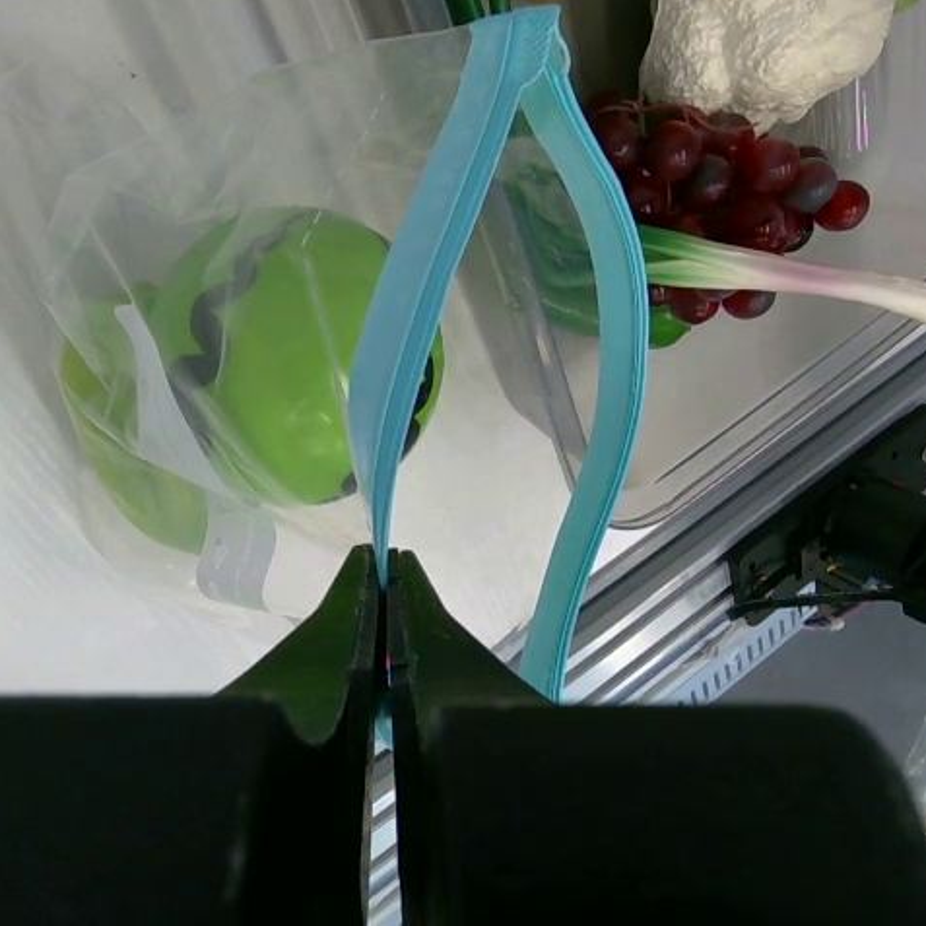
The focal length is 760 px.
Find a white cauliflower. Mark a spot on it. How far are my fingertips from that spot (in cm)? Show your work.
Where the fingertips would meet: pixel (389, 565), depth ~ 14.9 cm
White cauliflower: pixel (760, 57), depth ~ 26.7 cm
Ahead = object depth - fingertip depth = 26.7 - 14.9 = 11.8 cm
Right of the fingertips ~ 13.1 cm
Down from the fingertips ~ -16.6 cm
Total distance = sqrt(ahead**2 + right**2 + down**2) = sqrt(11.8**2 + 13.1**2 + (-16.6)**2) = 24.2 cm
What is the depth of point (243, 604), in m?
0.336
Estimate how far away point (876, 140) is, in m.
0.415
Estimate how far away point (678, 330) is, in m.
0.339
